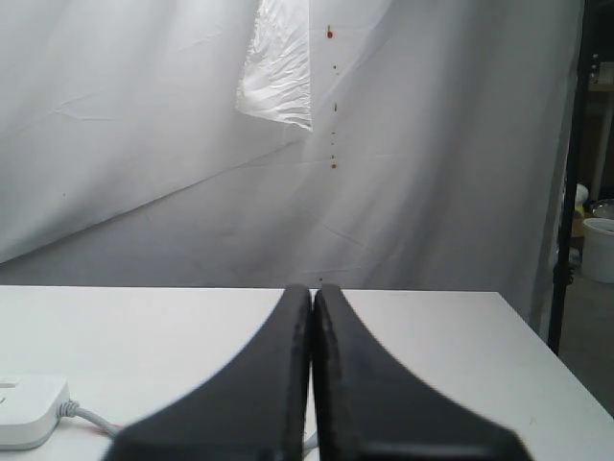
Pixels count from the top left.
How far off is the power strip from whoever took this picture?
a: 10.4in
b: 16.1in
b

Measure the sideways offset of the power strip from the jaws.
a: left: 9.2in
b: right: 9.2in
a

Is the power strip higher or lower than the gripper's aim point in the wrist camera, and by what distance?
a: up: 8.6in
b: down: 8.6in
b

